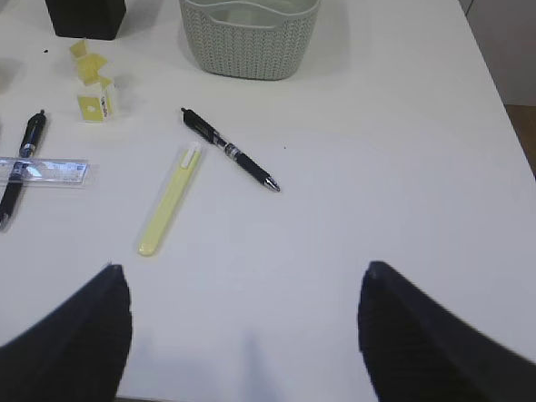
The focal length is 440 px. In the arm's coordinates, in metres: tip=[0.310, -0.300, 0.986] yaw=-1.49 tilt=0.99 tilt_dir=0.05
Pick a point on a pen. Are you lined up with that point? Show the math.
Pen: pixel (193, 122)
Going straight down, the gripper lands at: (224, 394)
Gap right in the picture ≈ -0.033 m
Gap up in the picture ≈ 0.262 m
Picture right, in the arm's axes = (cos(yaw), sin(yaw)) = (cos(-1.49), sin(-1.49)) = (0.081, -0.997)
Picture up, in the arm's axes = (-sin(yaw), cos(yaw)) = (0.997, 0.081)
Move = gap right × picture right + gap up × picture up = -0.033 × (0.081, -0.997) + 0.262 × (0.997, 0.081) = (0.259, 0.054) m
Target = tip + move = (0.310, -0.300) + (0.259, 0.054) = (0.569, -0.246) m
Length of the move = √(0.259² + 0.054²) = 0.265 m
Lined up (within 0.02 m)? 0.265 ≥ 0.02, so no
